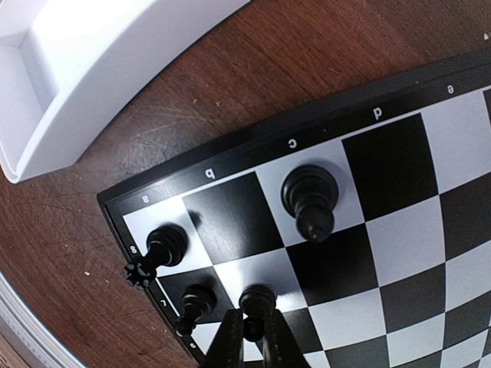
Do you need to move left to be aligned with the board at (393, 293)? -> no
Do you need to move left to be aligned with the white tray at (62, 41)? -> yes
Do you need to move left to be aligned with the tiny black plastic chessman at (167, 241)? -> yes
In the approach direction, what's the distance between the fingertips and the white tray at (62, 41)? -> About 6.8 centimetres.
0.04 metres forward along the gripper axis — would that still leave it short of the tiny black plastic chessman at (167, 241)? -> no
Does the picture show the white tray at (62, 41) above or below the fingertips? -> Above.
